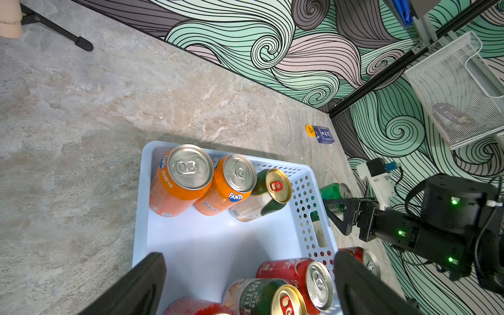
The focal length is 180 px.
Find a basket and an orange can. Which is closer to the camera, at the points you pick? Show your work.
Basket: pixel (216, 250), depth ≈ 29.3 cm
Orange can: pixel (184, 174), depth ≈ 20.0 cm
Comparison: 20.0 < 29.3
Closer: orange can
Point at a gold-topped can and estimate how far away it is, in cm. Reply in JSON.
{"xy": [272, 192], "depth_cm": 26.7}
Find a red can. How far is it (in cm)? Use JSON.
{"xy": [305, 272], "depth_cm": 23.9}
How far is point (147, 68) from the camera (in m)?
0.37
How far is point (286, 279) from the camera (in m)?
0.25
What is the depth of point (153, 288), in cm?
8.3
